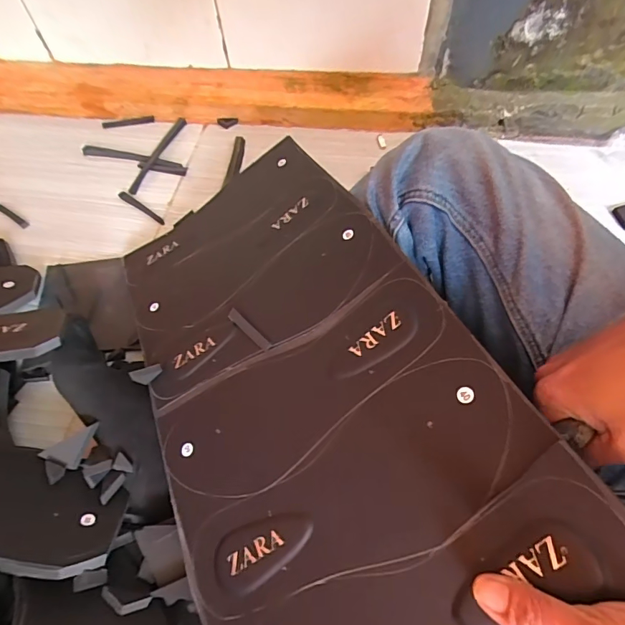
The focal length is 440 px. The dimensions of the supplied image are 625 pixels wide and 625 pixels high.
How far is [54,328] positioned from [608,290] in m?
0.489

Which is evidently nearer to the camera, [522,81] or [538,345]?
[538,345]

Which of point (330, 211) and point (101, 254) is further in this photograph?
point (101, 254)

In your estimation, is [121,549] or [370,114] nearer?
[121,549]

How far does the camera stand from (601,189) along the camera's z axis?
2.041 ft

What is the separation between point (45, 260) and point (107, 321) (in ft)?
0.498

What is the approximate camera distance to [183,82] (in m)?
0.730

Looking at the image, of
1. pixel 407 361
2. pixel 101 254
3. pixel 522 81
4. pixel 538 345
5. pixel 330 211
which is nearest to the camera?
pixel 407 361

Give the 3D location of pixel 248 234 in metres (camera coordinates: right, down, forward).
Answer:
(-0.069, -0.083, 0.468)

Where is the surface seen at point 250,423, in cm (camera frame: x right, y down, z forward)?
(-5.0, 9.0, 35.1)

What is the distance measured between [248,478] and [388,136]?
1.893 ft

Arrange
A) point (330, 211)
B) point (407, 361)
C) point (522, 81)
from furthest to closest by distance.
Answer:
point (522, 81)
point (330, 211)
point (407, 361)

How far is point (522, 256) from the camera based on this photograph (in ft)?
1.161

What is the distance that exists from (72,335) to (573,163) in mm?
705

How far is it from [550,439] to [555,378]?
62 millimetres

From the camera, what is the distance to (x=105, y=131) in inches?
28.79

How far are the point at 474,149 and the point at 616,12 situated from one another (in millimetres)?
426

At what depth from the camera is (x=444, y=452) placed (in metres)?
0.273

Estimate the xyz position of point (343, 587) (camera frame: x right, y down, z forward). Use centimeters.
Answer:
(1.9, 17.2, 27.3)

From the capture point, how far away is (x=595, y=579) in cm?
21.0

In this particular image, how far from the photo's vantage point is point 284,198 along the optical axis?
18.35 inches

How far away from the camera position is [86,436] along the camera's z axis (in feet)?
1.335

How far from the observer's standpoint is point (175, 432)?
37.6cm
